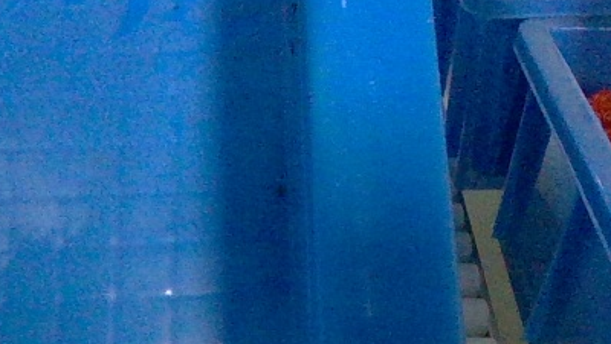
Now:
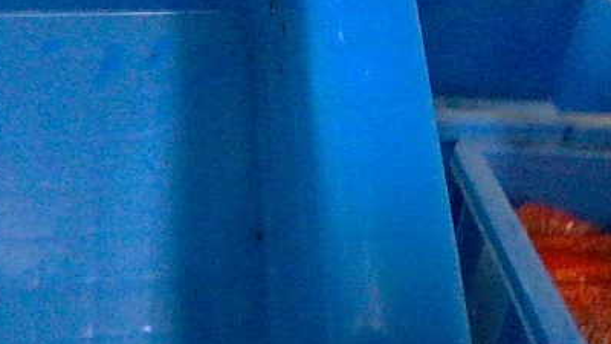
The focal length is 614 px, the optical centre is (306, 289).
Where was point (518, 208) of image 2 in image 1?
[592, 96]
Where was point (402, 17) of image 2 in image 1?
moved
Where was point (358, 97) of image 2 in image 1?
moved
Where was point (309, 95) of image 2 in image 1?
moved
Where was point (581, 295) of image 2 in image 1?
out of view
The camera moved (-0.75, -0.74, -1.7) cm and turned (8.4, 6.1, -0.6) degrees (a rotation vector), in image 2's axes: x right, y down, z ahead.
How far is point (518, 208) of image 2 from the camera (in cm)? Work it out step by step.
In image 1: (592, 96)
Lens distortion: small
Without the rotation = (592, 96) rotated by (-8.4, -6.1, 0.6) degrees = (509, 200)
Shift in x = 509 - 518 = -9 px, too small to triangulate
Estimated depth: about 45.9 cm
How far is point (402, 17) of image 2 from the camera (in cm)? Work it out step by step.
In image 1: it moved, so can't triangulate
Estimated depth: about 8.4 cm
